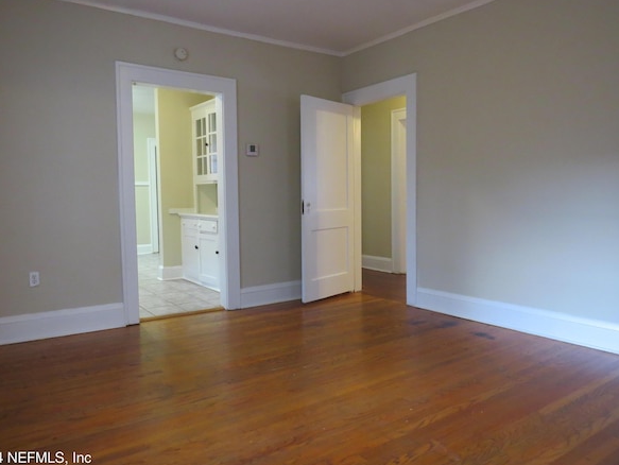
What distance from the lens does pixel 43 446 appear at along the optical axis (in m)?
1.90

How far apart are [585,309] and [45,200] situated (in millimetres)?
3904

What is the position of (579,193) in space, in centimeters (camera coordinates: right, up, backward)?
(181, 26, -310)

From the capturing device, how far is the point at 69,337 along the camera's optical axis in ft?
11.2

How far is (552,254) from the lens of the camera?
10.7 feet

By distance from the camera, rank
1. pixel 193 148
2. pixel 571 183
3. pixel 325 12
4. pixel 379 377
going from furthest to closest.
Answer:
pixel 193 148, pixel 325 12, pixel 571 183, pixel 379 377

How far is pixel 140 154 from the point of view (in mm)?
8714

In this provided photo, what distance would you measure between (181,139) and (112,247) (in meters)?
2.62

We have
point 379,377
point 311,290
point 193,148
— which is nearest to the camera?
point 379,377

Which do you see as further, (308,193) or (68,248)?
(308,193)

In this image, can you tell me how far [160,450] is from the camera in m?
1.86

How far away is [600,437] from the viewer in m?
1.96

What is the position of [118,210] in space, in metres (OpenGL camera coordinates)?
(-1.54, 0.18, -3.65)

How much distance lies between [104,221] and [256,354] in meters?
1.66

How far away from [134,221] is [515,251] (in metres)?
2.99

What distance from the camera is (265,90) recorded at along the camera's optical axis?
4406 mm

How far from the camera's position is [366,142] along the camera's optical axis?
640 centimetres

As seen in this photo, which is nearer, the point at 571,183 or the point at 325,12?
the point at 571,183

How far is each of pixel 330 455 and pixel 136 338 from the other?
2088 millimetres

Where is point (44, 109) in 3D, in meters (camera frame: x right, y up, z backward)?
(-1.97, 0.91, -3.33)

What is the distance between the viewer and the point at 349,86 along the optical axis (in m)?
4.82

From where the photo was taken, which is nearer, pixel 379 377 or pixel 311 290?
pixel 379 377

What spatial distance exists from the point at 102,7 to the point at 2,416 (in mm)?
2945
